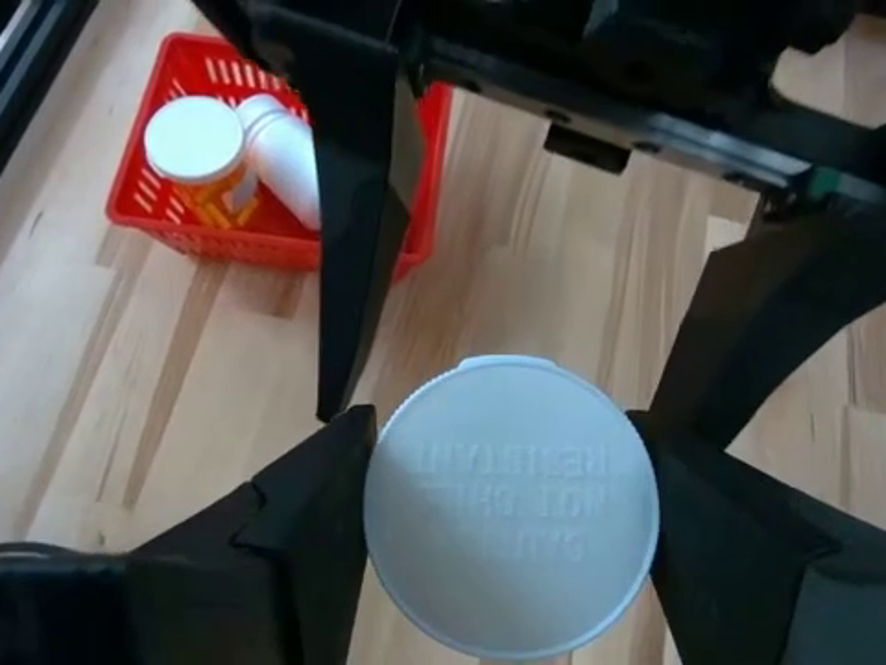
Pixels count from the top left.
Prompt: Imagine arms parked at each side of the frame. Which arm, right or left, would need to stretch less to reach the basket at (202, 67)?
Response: Left.

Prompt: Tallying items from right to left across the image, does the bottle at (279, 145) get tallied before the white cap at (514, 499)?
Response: No.

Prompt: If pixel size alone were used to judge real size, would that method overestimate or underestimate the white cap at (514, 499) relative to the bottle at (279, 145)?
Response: Overestimate.

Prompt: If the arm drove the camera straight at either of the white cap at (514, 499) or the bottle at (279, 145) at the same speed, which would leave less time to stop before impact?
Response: The white cap.

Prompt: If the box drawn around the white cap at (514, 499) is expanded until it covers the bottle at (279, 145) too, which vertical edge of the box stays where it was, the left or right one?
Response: Right.

